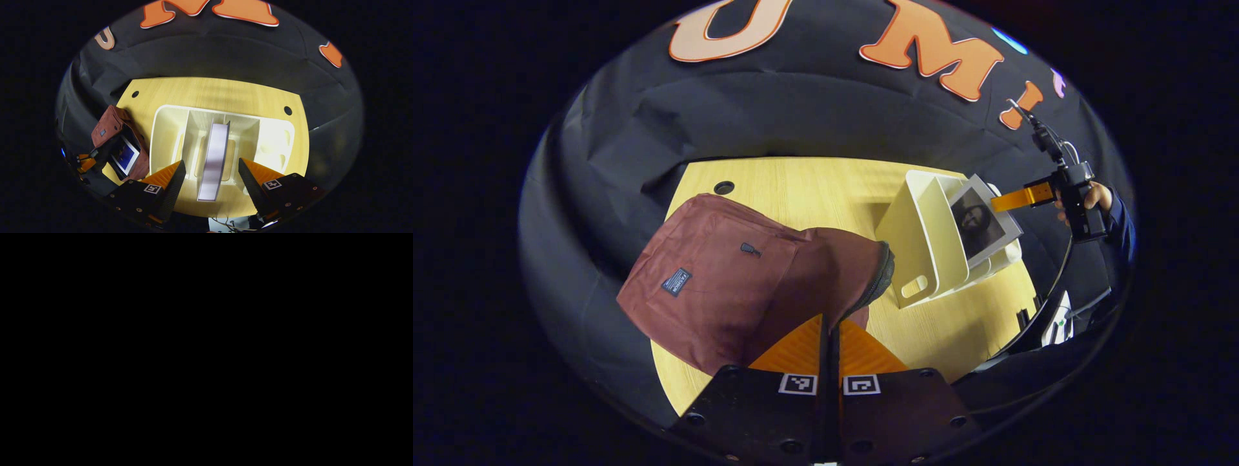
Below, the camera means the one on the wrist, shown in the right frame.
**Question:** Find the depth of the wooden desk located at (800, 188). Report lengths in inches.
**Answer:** 21.3 in

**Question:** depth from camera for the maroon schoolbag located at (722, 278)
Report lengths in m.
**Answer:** 0.299 m

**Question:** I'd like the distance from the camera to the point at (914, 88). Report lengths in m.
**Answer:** 0.332 m

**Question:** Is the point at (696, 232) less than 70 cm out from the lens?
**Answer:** yes

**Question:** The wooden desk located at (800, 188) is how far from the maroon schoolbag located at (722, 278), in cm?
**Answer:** 34.5 cm

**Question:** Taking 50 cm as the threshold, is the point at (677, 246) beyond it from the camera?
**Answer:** no

